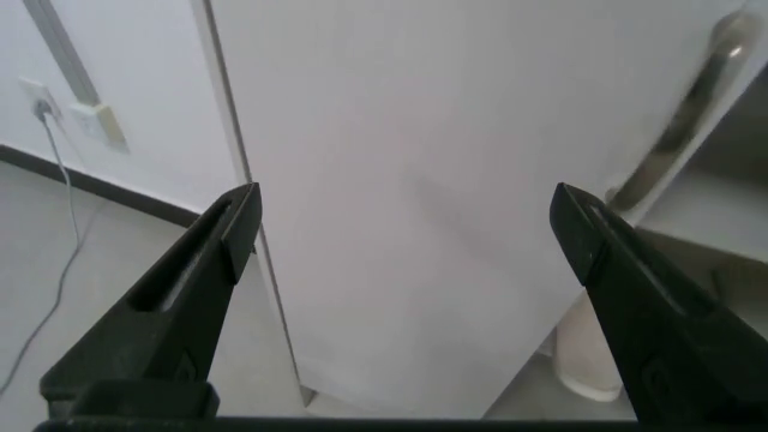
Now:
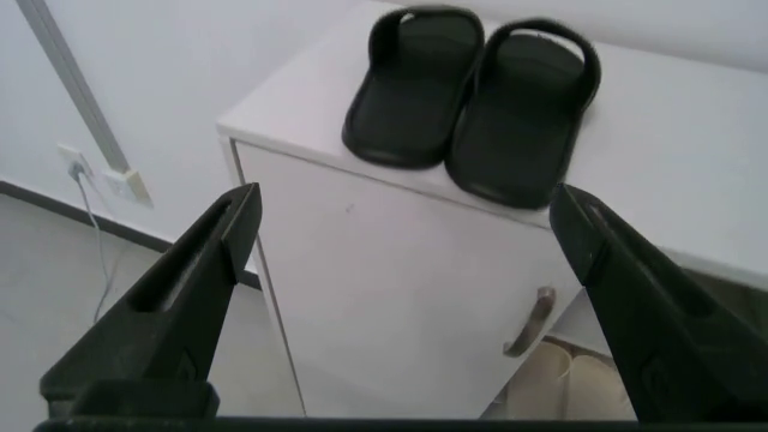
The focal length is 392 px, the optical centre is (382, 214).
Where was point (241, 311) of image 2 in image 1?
hidden
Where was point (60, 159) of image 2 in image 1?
[23, 94]
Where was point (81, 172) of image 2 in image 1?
[47, 111]
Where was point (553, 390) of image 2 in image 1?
hidden
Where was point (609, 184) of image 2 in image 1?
out of view
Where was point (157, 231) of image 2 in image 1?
[136, 185]
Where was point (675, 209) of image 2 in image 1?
out of view
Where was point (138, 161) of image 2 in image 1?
[109, 91]
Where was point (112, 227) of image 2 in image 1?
[85, 182]
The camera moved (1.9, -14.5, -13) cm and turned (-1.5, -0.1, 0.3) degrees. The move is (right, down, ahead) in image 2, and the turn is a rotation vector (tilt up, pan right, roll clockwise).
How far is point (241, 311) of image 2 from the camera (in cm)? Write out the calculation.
In image 1: hidden, so can't triangulate
Depth ~ 107.3 cm
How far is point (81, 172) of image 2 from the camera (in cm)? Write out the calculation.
In image 1: (47, 111)
Lens distortion: small
Corrected for the turn = (47, 111) rotated by (1.5, 0.1, -0.3) degrees = (45, 102)
Shift in y = 102 - 172 = -70 px
Pixels from centre = 102 - 214 = -112 px
Depth = (focal length * move down - pixels from centre * move ahead) / shift = (392 * (-14.5) - (-112) * (-13)) / (-70) = (-5684 - 1456) / (-70) = -7140 / (-70) = 102.0 cm
